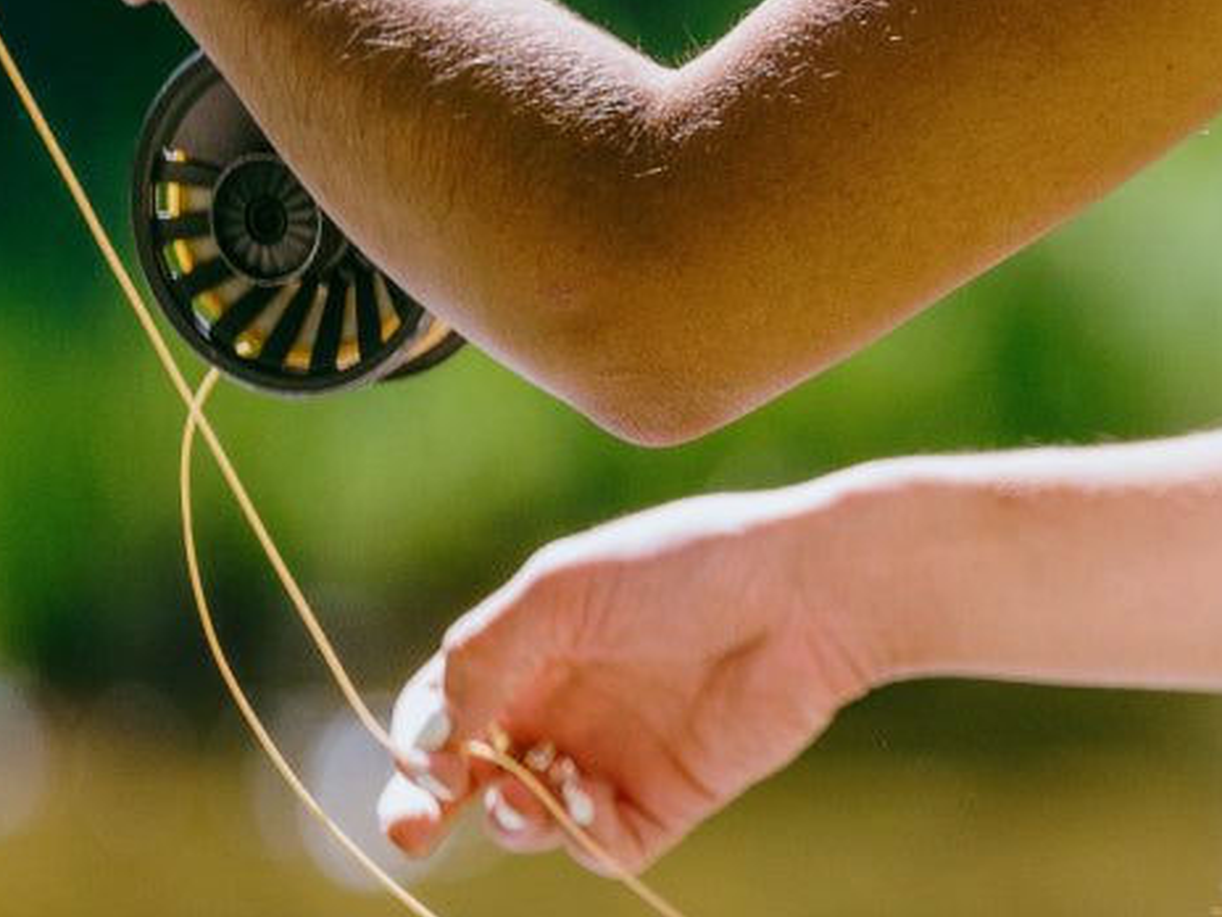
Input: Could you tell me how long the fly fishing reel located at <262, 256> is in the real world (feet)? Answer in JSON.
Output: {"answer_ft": 0.3}
